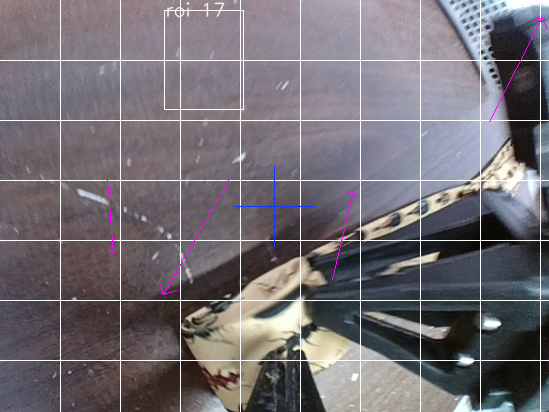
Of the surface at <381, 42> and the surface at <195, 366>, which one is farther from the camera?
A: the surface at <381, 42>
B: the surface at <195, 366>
A: the surface at <381, 42>
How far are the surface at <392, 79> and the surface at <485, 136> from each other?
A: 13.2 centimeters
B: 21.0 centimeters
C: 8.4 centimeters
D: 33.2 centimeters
B: 21.0 centimeters
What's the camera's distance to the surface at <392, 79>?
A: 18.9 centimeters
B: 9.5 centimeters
A: 18.9 centimeters
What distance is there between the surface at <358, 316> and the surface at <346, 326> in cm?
0.6 centimeters
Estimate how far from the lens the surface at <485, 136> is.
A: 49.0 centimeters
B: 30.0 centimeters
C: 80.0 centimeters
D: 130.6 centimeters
B: 30.0 centimeters
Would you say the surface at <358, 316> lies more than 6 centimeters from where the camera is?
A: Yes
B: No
A: Yes
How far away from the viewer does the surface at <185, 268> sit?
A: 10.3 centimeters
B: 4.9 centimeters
A: 10.3 centimeters
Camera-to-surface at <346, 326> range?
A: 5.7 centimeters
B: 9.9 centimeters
B: 9.9 centimeters
